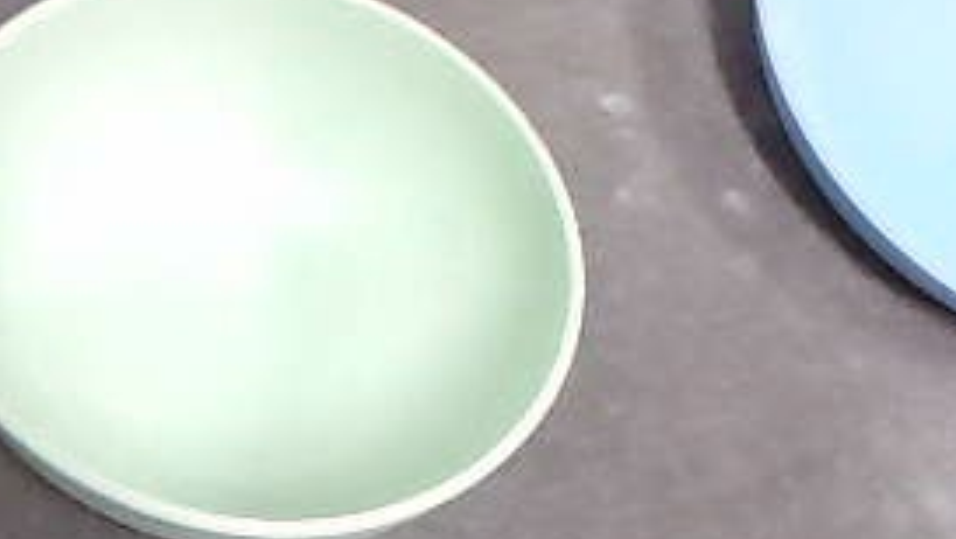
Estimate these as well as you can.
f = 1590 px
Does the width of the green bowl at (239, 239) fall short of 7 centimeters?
no

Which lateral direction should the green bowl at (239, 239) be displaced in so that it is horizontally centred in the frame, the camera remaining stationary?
right

